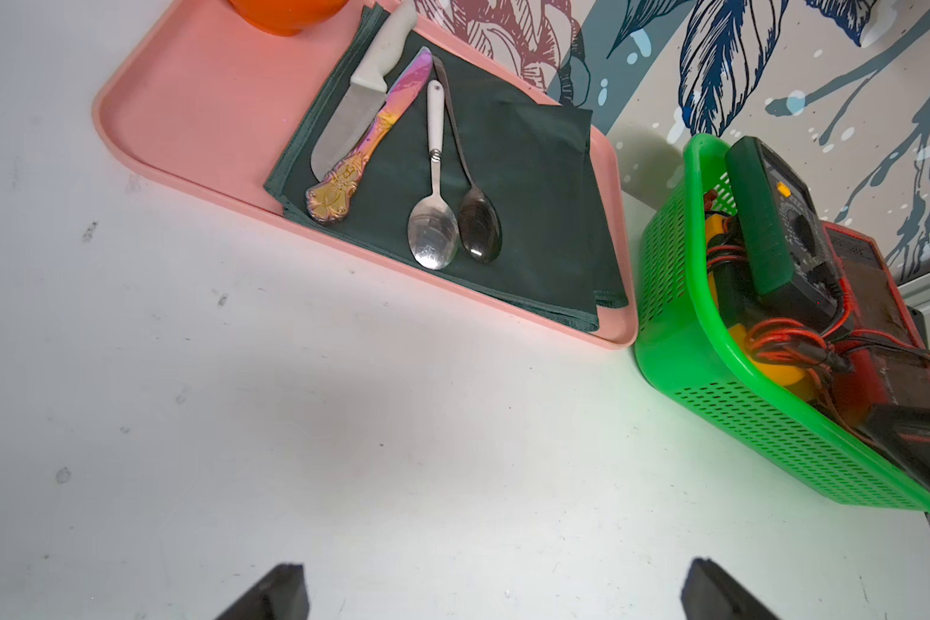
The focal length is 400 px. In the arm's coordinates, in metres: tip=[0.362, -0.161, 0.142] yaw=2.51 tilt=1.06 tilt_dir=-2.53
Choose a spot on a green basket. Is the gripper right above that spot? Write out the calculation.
Green basket: pixel (693, 362)
Spot straight below the gripper: (366, 582)
Gap right in the picture: about 0.209 m
Gap up in the picture: about 0.137 m
Picture right, in the arm's axes = (cos(yaw), sin(yaw)) = (cos(2.51), sin(2.51)) = (-0.807, 0.590)
Picture up, in the arm's axes = (-sin(yaw), cos(yaw)) = (-0.590, -0.807)
Move = gap right * picture right + gap up * picture up = 0.209 * (-0.807, 0.590) + 0.137 * (-0.590, -0.807) = (-0.249, 0.013) m
Target = tip + move = (0.362, -0.161) + (-0.249, 0.013) = (0.113, -0.148) m
Distance to move = sqrt((-0.249)^2 + 0.013^2) = 0.249 m
Lined up (within 0.02 m)? 0.249 >= 0.02, so no
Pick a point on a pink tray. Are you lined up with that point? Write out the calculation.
Pink tray: pixel (214, 83)
Spot straight below the gripper: (366, 582)
Gap right in the picture: about -0.137 m
Gap up in the picture: about 0.262 m
Picture right, in the arm's axes = (cos(yaw), sin(yaw)) = (cos(2.51), sin(2.51)) = (-0.807, 0.590)
Picture up, in the arm's axes = (-sin(yaw), cos(yaw)) = (-0.590, -0.807)
Move = gap right * picture right + gap up * picture up = -0.137 * (-0.807, 0.590) + 0.262 * (-0.590, -0.807) = (-0.044, -0.292) m
Target = tip + move = (0.362, -0.161) + (-0.044, -0.292) = (0.318, -0.453) m
Distance to move = sqrt((-0.044)^2 + (-0.292)^2) = 0.295 m
Lined up (within 0.02 m)? 0.295 >= 0.02, so no
